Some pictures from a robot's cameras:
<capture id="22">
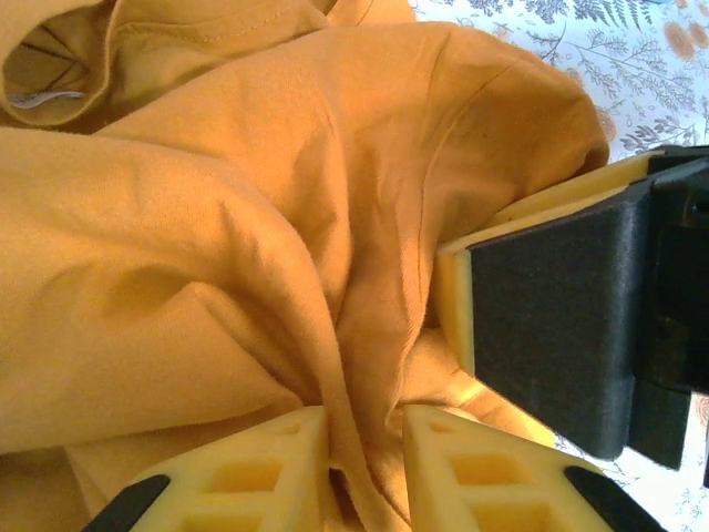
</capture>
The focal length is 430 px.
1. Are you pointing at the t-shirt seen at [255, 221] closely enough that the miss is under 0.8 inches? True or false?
False
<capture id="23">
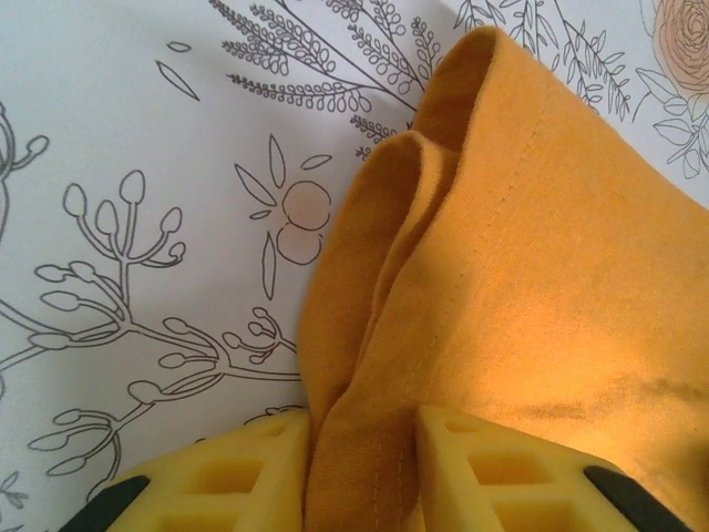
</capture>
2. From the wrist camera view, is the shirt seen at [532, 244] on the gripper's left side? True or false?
False
